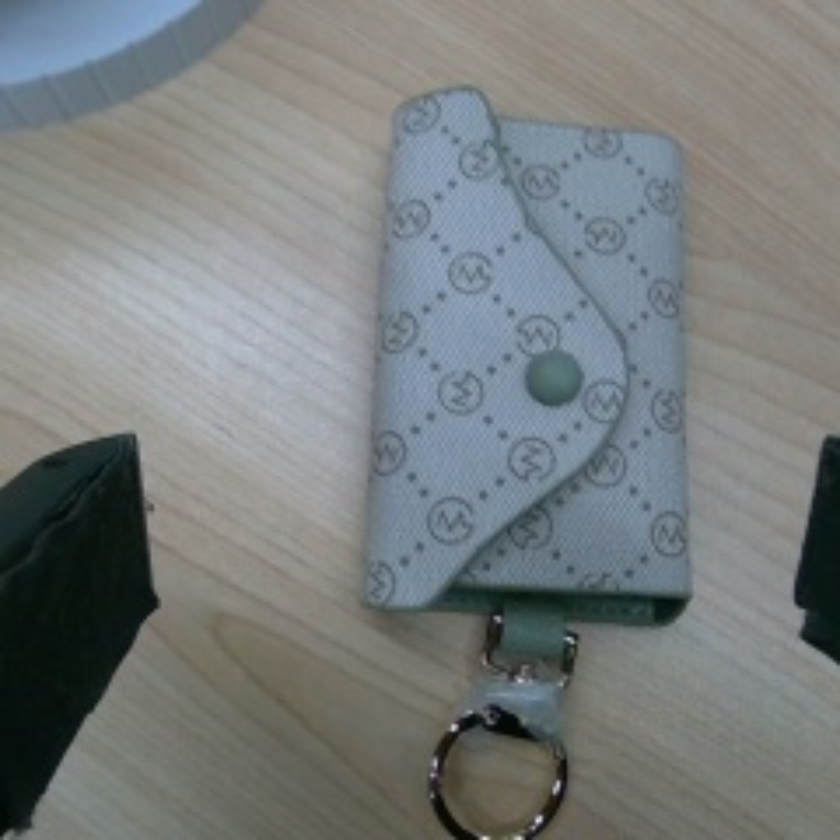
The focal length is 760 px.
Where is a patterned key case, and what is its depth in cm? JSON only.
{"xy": [526, 453], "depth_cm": 14.1}
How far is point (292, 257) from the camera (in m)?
0.176
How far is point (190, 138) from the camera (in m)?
0.182
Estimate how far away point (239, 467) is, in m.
0.165
